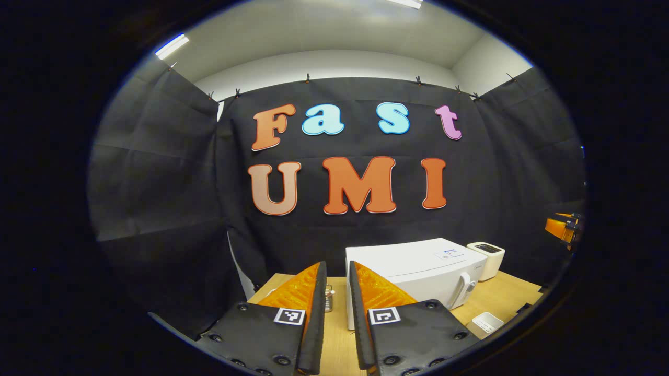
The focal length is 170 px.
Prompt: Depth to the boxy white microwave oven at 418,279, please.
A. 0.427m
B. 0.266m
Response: B

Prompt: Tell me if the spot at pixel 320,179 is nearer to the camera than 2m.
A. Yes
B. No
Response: A

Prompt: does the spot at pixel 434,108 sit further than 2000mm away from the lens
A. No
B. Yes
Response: A

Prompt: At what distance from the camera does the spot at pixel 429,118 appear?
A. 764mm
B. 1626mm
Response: A

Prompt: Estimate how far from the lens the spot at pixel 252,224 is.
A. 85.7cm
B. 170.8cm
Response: A

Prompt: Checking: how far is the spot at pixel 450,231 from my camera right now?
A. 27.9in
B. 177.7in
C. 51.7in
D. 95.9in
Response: A

